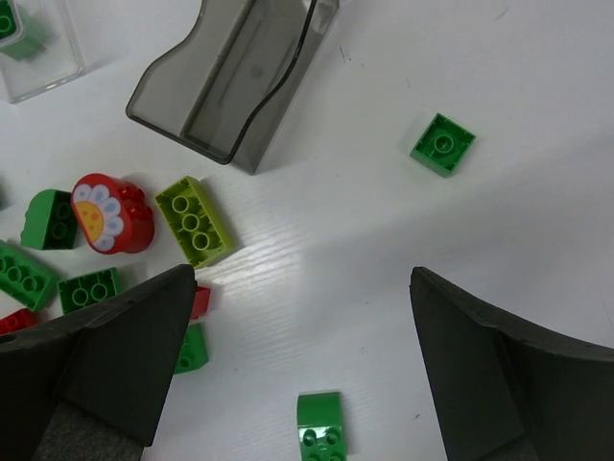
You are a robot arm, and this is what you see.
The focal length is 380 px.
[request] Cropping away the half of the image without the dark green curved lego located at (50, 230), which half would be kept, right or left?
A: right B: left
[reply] B
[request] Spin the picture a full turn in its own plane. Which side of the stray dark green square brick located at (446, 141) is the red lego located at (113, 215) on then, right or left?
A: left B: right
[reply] A
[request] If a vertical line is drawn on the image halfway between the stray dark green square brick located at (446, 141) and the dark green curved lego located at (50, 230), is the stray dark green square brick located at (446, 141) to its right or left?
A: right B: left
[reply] A
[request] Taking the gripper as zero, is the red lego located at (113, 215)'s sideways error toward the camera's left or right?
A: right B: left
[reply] B
